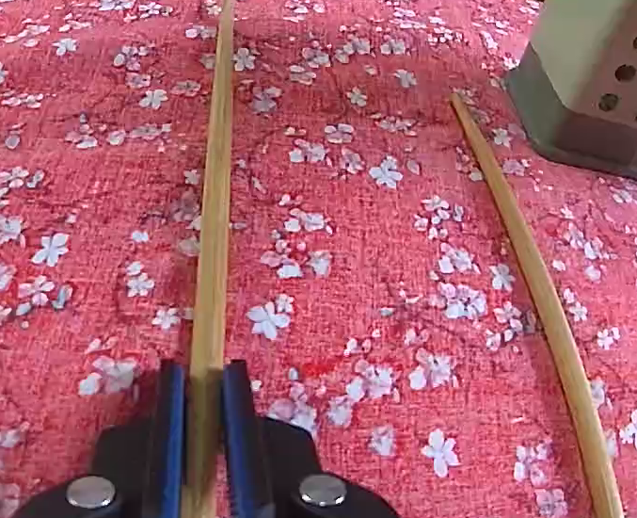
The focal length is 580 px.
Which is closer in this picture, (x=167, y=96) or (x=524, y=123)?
(x=167, y=96)

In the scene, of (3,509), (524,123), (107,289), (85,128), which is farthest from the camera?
(524,123)

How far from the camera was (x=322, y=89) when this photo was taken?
199 millimetres

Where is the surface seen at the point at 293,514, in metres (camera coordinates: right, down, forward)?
(-0.002, 0.036, 0.076)

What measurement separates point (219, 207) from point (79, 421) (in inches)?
2.69

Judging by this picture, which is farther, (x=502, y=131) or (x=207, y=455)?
(x=502, y=131)

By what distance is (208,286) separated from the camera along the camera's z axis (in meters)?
0.14

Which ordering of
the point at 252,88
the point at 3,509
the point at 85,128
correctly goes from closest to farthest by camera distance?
the point at 3,509
the point at 85,128
the point at 252,88

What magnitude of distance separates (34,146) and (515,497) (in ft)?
0.53

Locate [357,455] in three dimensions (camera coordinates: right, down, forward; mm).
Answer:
(10, 43, 123)

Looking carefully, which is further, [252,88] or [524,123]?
[524,123]

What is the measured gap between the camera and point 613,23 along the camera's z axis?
0.16 m

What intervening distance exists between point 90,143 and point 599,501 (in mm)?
174

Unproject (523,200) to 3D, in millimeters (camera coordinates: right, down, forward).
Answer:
(70, -19, 186)

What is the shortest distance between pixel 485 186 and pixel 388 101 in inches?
1.87

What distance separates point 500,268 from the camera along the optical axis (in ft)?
0.54

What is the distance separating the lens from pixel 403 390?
0.14 metres

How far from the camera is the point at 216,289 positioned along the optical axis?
0.14 meters

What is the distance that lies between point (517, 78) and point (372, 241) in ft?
0.39

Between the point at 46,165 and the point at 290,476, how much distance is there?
0.12 meters

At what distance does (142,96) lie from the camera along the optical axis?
6.98 inches

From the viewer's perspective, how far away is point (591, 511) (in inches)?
4.89

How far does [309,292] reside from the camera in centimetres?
14.5
